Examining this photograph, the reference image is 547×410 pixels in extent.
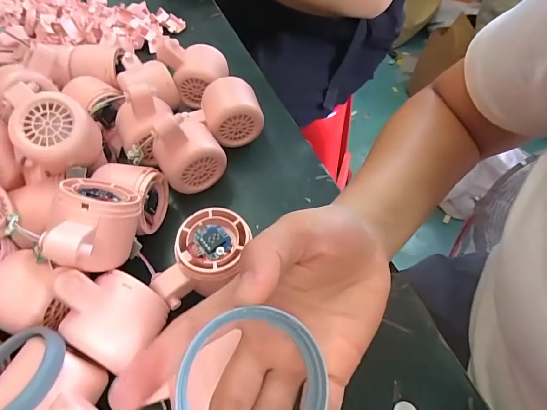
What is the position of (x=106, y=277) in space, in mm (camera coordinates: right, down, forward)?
(-115, 50, 252)

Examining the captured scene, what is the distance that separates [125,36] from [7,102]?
0.25 meters

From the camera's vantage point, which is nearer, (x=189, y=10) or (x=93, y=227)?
(x=93, y=227)

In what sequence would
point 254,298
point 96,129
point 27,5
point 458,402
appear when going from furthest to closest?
point 27,5 → point 96,129 → point 458,402 → point 254,298

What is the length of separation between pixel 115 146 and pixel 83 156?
0.280ft

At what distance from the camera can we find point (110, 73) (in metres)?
0.40

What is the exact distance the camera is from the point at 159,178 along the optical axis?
32.3 cm

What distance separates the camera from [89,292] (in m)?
0.23

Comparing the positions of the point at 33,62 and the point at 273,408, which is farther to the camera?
the point at 33,62

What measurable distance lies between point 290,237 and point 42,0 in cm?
51.9

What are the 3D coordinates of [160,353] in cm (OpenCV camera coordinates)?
(-4.8, 6.3, 15.7)

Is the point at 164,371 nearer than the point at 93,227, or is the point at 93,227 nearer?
the point at 164,371

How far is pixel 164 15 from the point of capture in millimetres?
520

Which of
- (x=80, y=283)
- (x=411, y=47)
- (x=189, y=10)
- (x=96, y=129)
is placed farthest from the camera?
(x=411, y=47)

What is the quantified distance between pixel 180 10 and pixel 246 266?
52.7cm

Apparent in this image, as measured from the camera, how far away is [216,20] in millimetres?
544

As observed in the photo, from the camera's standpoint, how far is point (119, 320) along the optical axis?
23.4 cm

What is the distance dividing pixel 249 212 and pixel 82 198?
0.15 meters

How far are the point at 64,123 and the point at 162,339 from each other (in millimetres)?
204

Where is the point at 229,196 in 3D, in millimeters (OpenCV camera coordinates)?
(-43, -9, 357)

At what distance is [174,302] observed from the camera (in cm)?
26.8

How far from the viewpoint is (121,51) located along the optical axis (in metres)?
0.42

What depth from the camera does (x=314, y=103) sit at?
2.151ft
